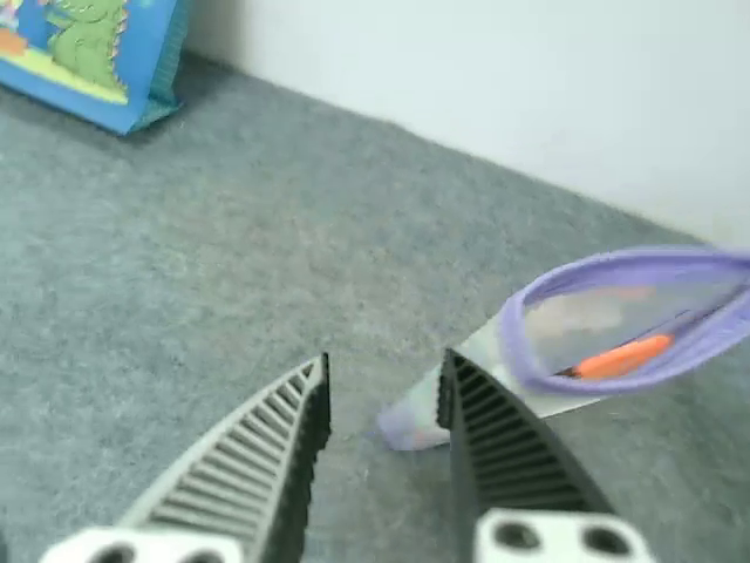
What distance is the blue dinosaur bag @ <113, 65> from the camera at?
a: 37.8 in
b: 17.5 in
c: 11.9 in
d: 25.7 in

b

